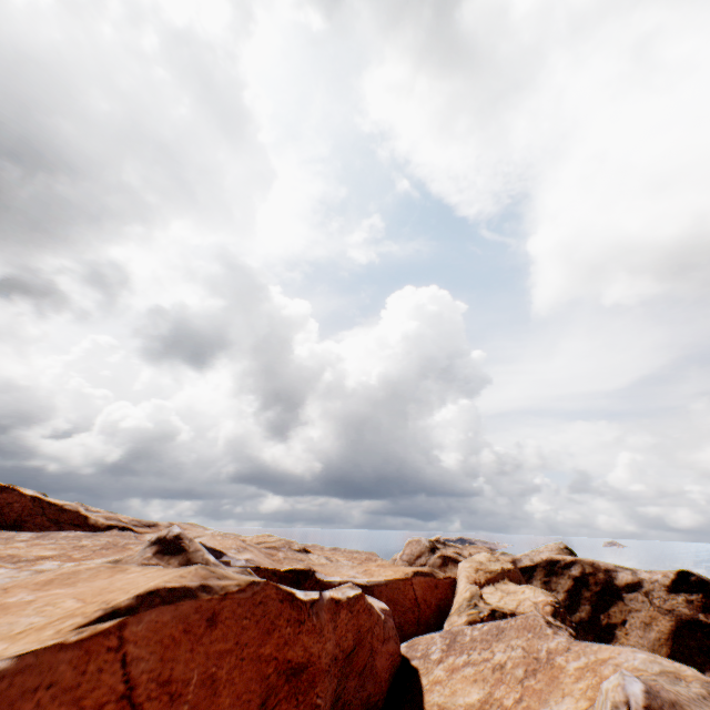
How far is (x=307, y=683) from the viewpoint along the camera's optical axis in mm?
13156

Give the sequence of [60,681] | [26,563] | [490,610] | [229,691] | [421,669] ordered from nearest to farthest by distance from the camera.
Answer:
[60,681] < [229,691] < [421,669] < [26,563] < [490,610]

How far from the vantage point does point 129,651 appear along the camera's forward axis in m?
7.98

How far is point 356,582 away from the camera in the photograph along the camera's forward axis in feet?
103

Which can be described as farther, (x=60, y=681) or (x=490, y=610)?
(x=490, y=610)

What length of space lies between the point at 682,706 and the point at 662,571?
1371 inches

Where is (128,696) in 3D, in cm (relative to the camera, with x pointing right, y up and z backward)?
(-496, -745, -775)

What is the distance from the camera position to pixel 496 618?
94.7ft

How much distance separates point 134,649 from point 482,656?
1967cm

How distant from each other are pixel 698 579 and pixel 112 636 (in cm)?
5010

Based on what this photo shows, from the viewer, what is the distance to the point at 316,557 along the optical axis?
4462 centimetres

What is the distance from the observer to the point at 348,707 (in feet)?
56.7

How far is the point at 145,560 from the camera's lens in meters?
23.0

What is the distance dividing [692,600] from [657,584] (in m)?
2.71

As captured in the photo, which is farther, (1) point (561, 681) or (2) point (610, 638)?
(2) point (610, 638)

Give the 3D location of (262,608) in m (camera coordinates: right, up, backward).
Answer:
(-3.00, -8.21, -11.49)

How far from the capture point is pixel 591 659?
16.7m

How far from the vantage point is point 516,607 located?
101ft

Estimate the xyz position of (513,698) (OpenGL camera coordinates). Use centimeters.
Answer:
(738, -1603, -1658)

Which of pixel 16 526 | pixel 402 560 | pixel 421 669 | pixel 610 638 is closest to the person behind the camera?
pixel 421 669

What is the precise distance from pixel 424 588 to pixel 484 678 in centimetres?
1654

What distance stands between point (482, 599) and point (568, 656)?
15.0 m

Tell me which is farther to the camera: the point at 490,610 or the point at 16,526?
the point at 16,526
